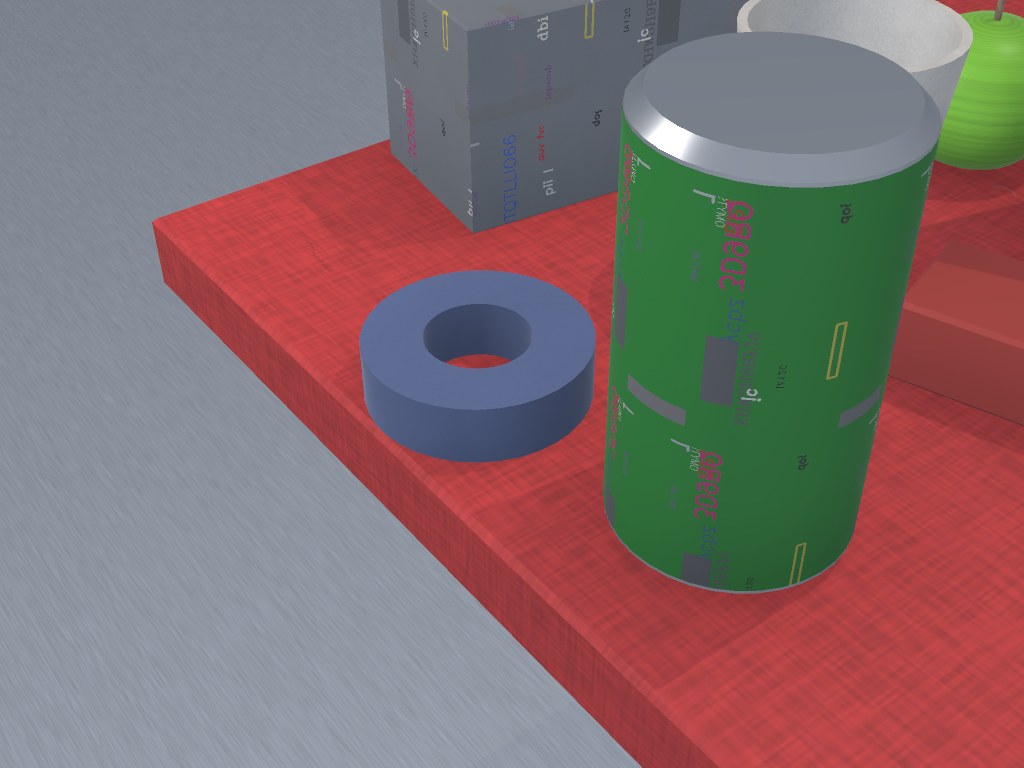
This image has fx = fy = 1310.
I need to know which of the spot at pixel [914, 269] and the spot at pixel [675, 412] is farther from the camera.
the spot at pixel [914, 269]
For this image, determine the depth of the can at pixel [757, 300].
267 mm
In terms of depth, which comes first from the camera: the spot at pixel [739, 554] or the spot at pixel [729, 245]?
the spot at pixel [729, 245]
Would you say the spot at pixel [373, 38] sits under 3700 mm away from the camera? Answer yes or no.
yes
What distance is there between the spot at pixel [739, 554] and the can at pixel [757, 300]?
73 mm
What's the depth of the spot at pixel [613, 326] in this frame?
307 mm
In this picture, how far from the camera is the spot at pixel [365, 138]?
2289 mm
